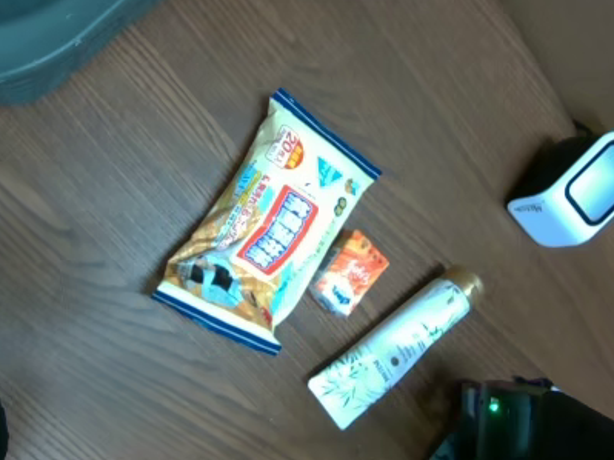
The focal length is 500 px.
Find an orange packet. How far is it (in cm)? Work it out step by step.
Location: (354, 266)
Endpoints: (321, 305), (370, 244)
Apparent span = sqrt((370 - 321)**2 + (305 - 244)**2) = 78 px
Physical span ~ 7.9 cm
Distance from the camera = focal length * physical span / apparent span = 500 * 7.9 / 78 = 50.6 cm
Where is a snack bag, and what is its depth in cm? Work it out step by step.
Location: (242, 270)
Endpoints: (211, 328), (325, 128)
Apparent span = sqrt((325 - 211)**2 + (328 - 128)**2) = 230 px
Physical span ~ 21.7 cm
Distance from the camera = focal length * physical span / apparent span = 500 * 21.7 / 230 = 47.2 cm
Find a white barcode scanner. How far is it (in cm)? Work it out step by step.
Location: (583, 179)
Endpoints: (545, 151), (608, 220)
Apparent span = sqrt((608 - 545)**2 + (220 - 151)**2) = 93 px
Physical span ~ 10.8 cm
Distance from the camera = focal length * physical span / apparent span = 500 * 10.8 / 93 = 58.1 cm
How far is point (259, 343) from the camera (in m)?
0.462
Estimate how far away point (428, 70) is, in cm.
55.7
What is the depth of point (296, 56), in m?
0.496
